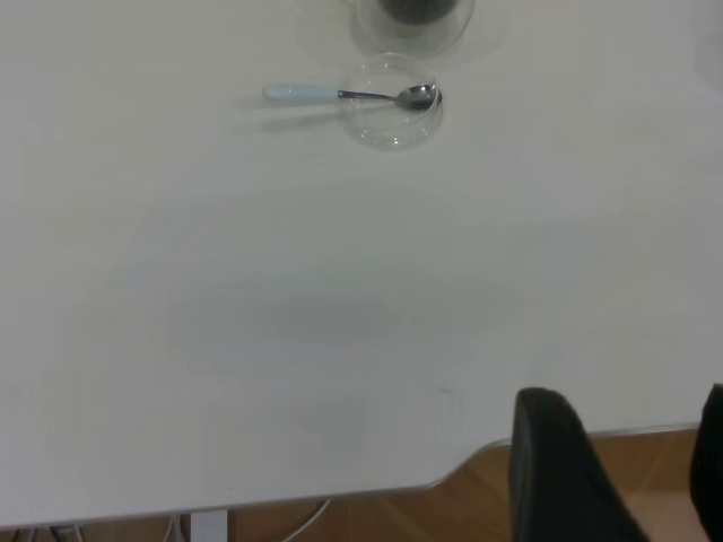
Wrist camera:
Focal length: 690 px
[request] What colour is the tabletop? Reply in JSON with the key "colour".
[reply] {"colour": "white"}
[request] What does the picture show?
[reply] A view from above of a mostly empty table with a spoon resting on a small clear glass dish, another clear container with something dark in it at the top edge, and dark gripper fingers at the lower right.
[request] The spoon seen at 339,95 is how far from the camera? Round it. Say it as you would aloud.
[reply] twenty-three inches
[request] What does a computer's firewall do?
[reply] It monitors network traffic and blocks connections that its rules don't allow.
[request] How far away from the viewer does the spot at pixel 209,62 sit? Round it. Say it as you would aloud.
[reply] twenty-three inches
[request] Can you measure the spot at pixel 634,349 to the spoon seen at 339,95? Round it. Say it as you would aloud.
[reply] twelve inches
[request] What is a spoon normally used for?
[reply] It is used for eating, stirring or scooping food and drinks.
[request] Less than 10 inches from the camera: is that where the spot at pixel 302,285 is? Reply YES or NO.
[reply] NO
